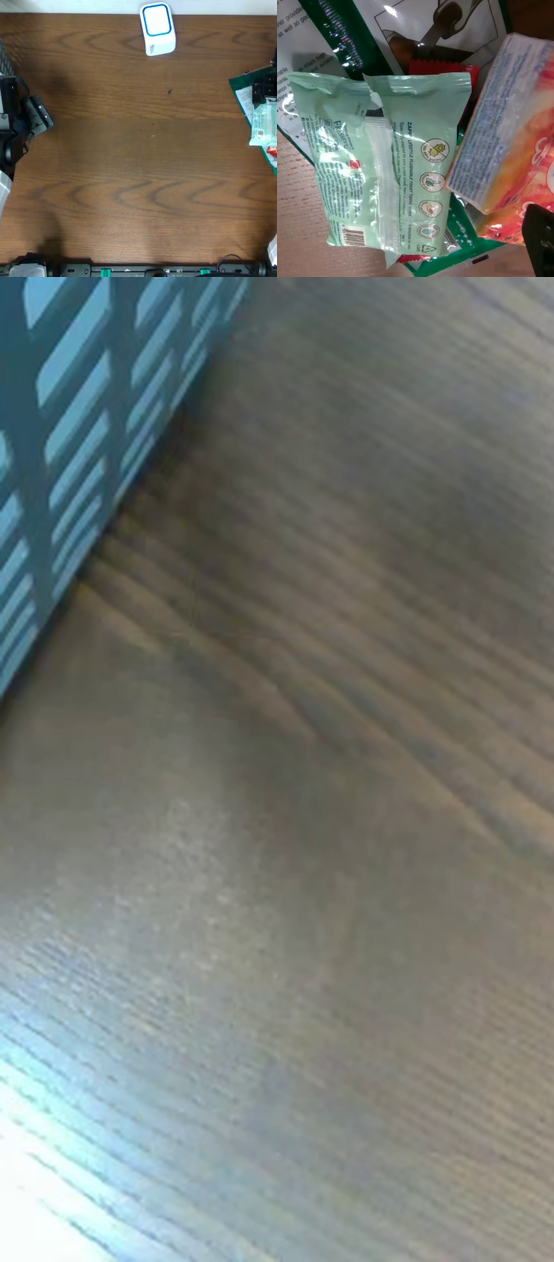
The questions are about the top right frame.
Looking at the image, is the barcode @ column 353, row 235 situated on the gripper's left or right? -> left
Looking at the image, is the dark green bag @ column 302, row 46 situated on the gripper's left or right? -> left
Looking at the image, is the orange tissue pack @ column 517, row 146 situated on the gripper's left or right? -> right
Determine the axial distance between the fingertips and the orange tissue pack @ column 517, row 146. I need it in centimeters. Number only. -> 1.8
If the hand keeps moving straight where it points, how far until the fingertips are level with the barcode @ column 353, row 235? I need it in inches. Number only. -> 1.8
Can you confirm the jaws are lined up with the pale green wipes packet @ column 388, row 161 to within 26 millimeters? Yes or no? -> yes
